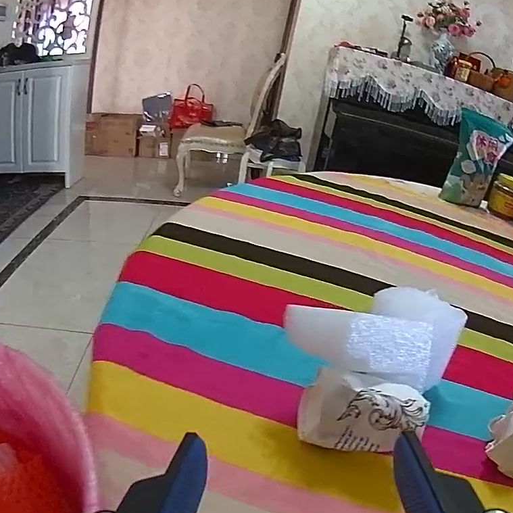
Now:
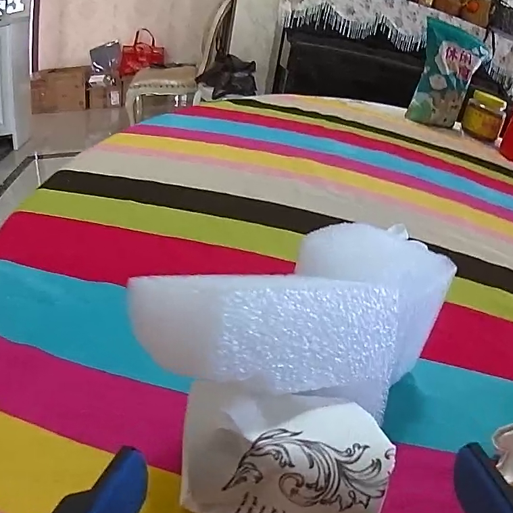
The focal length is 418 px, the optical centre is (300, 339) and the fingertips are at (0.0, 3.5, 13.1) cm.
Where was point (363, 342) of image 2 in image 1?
[413, 351]
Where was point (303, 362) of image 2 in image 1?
[383, 357]
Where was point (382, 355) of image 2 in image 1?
[422, 361]
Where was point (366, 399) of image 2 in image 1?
[413, 383]
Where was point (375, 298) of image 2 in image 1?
[420, 327]
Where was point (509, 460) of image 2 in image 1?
[498, 434]
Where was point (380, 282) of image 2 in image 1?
[423, 320]
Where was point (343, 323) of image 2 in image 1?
[403, 339]
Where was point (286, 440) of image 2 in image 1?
[374, 393]
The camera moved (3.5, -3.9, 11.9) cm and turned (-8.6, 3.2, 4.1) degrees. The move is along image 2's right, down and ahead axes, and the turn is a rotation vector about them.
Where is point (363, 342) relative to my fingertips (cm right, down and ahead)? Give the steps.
In image 1: (413, 351)
Lens distortion: small
Without the rotation = (413, 351) rotated by (8.6, -3.2, -4.1) degrees = (387, 281)
Disparity in y = 281 - 342 = -61 px
Pixels from centre = 281 - 339 = -58 px
Depth = (focal length × move down - pixels from centre × move ahead) / disparity = (418 × (-3.9) - (-58) × 11.9) / (-61) = (-1630.2 - (-690.2)) / (-61) = -940 / (-61) = 15.4 cm
Right of the camera = (x - centre x) × depth / focal length = (363 - 300) × 15.4 / 418 = 2.3 cm
Down from the camera = (y - centre y) × depth / focal length = (342 - 339) × 15.4 / 418 = 0.1 cm
From the fingertips = (right, down, depth) - fingertips = (2.3, 0.1, 15.4) - (0.0, 3.5, 13.1) = (2.3, -3.4, 2.3) cm
Is that point where the fingertips would close? no
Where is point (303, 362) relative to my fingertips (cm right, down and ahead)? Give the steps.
In image 1: (383, 357)
Lens distortion: small
Without the rotation = (383, 357) rotated by (8.6, -3.2, -4.1) degrees = (358, 289)
Disparity in y = 289 - 362 = -73 px
Pixels from centre = 289 - 339 = -50 px
Depth = (focal length × move down - pixels from centre × move ahead) / disparity = (418 × (-3.9) - (-50) × 11.9) / (-73) = (-1630.2 - (-595)) / (-73) = -1035.2 / (-73) = 14.2 cm
Right of the camera = (x - centre x) × depth / focal length = (303 - 300) × 14.2 / 418 = 0.1 cm
Down from the camera = (y - centre y) × depth / focal length = (362 - 339) × 14.2 / 418 = 0.8 cm
From the fingertips = (right, down, depth) - fingertips = (0.1, 0.8, 14.2) - (0.0, 3.5, 13.1) = (0.1, -2.7, 1.1) cm
Is that point where the fingertips would close? no
